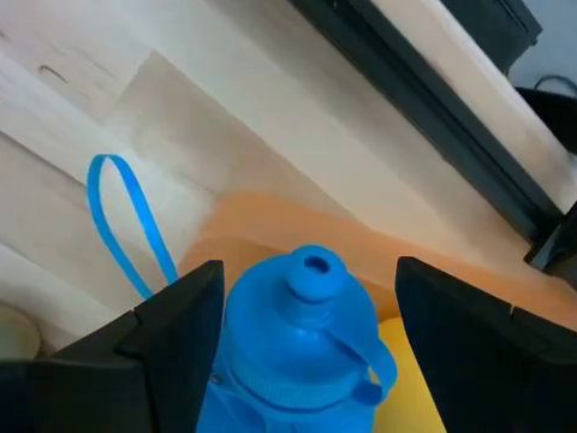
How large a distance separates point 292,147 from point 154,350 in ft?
0.48

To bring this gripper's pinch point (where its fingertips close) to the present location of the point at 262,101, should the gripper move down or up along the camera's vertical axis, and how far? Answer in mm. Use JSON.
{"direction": "up", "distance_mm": 72}

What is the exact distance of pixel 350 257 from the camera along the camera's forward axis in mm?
220

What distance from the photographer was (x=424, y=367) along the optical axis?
0.09 metres

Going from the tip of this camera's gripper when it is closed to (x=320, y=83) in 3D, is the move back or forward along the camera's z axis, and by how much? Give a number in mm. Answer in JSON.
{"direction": "forward", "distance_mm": 73}

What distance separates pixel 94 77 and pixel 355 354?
0.529 feet

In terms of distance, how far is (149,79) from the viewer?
0.582 feet

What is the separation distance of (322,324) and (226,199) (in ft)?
0.36

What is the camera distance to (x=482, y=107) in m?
0.18

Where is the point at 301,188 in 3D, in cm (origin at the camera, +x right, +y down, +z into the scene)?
(0.6, -1.5, 20.3)

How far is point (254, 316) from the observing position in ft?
0.36

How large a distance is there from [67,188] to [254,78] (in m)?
0.11

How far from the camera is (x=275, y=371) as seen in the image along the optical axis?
105mm

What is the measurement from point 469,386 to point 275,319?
5.1cm

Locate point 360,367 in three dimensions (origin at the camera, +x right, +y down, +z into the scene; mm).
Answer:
(20, 42, 110)

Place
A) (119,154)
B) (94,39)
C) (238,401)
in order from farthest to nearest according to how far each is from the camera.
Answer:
(119,154)
(94,39)
(238,401)

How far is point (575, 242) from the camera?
0.19m

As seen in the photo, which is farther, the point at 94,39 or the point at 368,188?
the point at 368,188

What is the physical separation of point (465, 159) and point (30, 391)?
190 mm

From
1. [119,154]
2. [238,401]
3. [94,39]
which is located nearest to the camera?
[238,401]

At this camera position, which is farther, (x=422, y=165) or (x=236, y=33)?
(x=422, y=165)

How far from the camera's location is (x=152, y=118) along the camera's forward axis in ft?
0.60

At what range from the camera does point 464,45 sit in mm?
169

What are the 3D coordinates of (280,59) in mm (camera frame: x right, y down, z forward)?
(-4, -71, 178)

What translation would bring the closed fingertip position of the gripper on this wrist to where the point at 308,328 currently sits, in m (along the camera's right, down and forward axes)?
(-0.003, 0.013, -0.001)

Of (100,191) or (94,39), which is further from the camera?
(100,191)

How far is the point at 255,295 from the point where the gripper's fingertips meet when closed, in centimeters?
1.9
